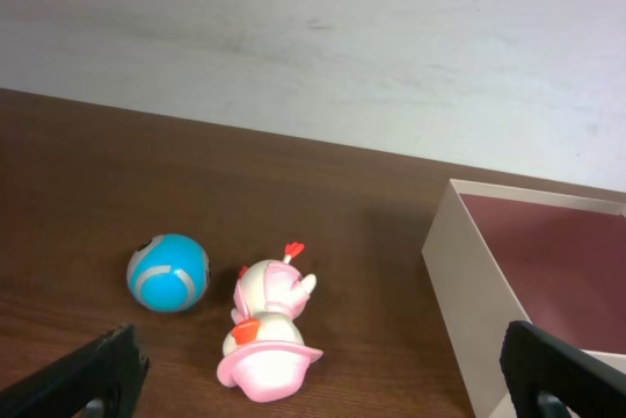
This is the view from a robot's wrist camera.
Input: The blue ball toy at (169, 262) left of the gripper? Reply YES or NO.
Output: YES
Input: For the fingers to point straight at the pink-and-white toy at (268, 359), how much horizontal and vertical travel is needed, in millimeters?
Output: left 35 / down 109
